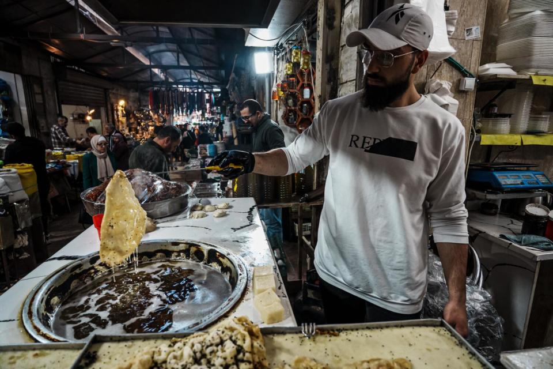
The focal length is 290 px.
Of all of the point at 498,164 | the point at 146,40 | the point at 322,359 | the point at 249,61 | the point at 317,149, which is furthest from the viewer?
the point at 249,61

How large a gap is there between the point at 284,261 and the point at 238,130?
3490mm

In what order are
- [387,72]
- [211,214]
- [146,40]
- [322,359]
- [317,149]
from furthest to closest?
[146,40] > [211,214] > [317,149] > [387,72] > [322,359]

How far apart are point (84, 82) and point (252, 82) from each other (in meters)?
8.54

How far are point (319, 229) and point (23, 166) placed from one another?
171 inches

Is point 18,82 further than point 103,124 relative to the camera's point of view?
No

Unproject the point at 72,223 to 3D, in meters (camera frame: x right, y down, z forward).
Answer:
(-4.62, 0.88, 6.47)

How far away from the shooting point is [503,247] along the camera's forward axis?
2.59 metres

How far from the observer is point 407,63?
5.10 ft

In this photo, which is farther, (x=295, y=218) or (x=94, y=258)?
(x=295, y=218)

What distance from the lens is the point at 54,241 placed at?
549 centimetres

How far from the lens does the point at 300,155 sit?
6.98ft

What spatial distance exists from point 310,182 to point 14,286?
3332 mm

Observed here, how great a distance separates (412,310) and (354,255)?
17.0 inches

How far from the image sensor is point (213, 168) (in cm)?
203

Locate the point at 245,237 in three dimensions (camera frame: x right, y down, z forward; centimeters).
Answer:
(-22, 38, 208)

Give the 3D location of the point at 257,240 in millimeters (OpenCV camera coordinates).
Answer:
(-132, 392, 2018)

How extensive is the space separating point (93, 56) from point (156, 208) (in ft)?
38.7

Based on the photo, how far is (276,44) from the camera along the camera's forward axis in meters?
6.80

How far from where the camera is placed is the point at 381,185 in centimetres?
161

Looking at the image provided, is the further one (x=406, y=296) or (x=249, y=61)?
(x=249, y=61)

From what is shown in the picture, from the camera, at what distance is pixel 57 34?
7176 mm

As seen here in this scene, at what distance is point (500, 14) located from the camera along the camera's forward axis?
310cm
